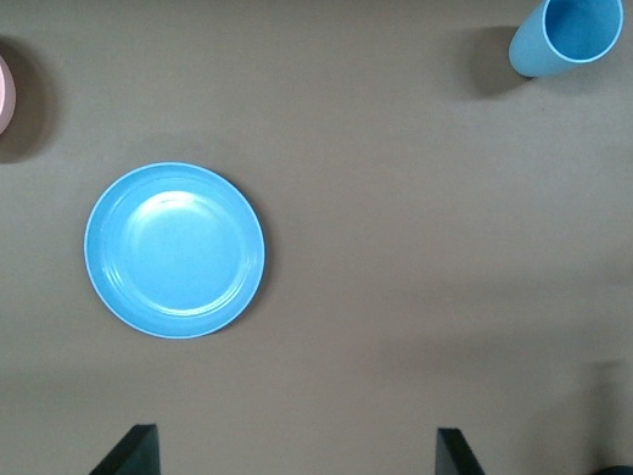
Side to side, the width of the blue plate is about 19.8 cm.
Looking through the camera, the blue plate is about 53.9 cm away.
